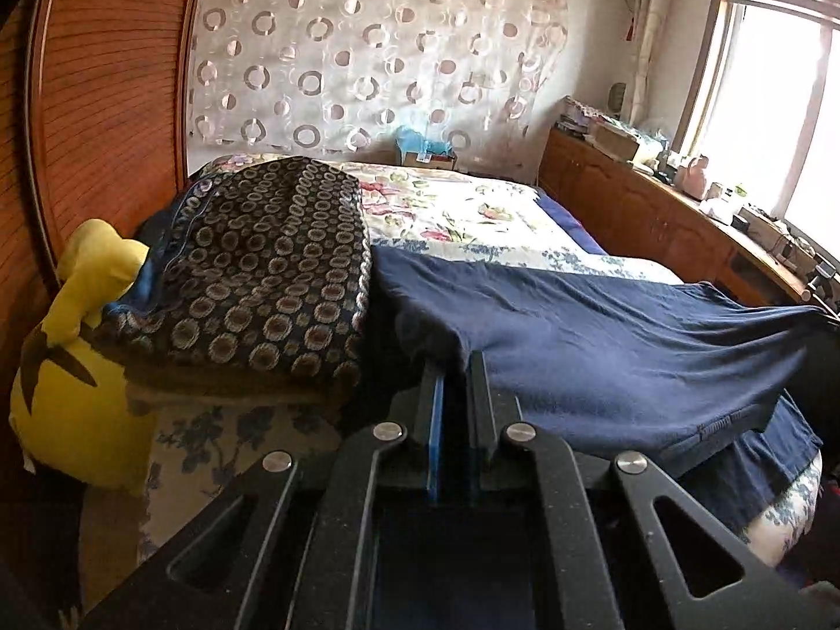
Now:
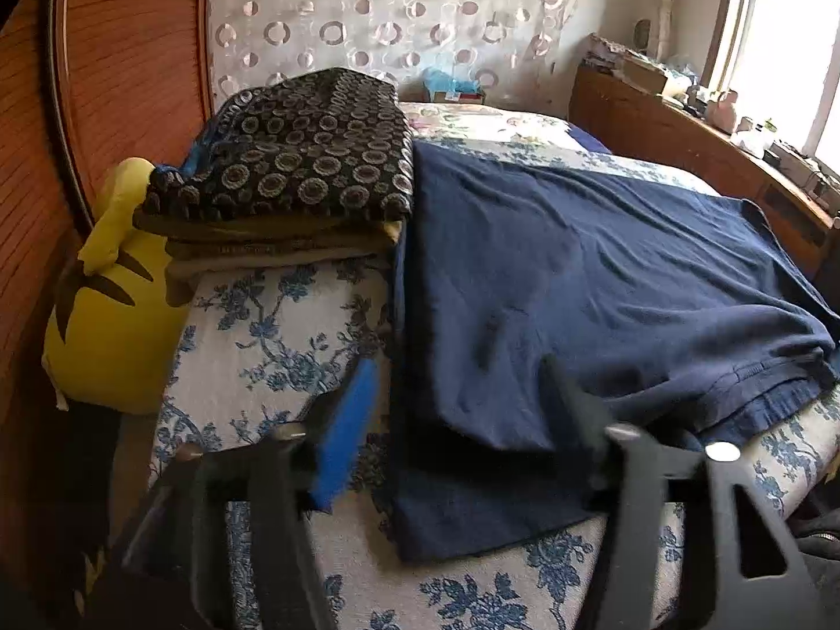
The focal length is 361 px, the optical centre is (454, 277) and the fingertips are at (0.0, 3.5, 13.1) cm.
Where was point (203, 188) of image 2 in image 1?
[155, 341]
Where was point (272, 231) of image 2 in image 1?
[226, 380]
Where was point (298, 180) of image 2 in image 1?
[247, 347]
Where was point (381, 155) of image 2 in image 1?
[334, 309]
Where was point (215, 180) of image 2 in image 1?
[166, 334]
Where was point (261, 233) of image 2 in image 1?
[215, 380]
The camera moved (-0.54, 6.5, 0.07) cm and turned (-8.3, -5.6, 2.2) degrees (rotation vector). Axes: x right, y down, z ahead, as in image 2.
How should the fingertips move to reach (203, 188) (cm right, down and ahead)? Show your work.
In image 1: (155, 341)
Lens distortion: too large to triangulate
Estimated depth ~ 15.4 cm
Right of the camera ~ -13.4 cm
Down from the camera ~ -4.8 cm
Offset = (right, down, depth) - fingertips = (-13.4, -4.8, 15.4) - (0.0, 3.5, 13.1) = (-13.4, -8.3, 2.3) cm
If I closed now, would that point be between the fingertips? no
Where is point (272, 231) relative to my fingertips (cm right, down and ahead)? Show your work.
In image 1: (226, 380)
Lens distortion: too large to triangulate
Estimated depth ~ 18.5 cm
Right of the camera ~ -10.3 cm
Down from the camera ~ -2.6 cm
Offset = (right, down, depth) - fingertips = (-10.3, -2.6, 18.5) - (0.0, 3.5, 13.1) = (-10.3, -6.1, 5.4) cm
If I closed now, would that point be between the fingertips? no
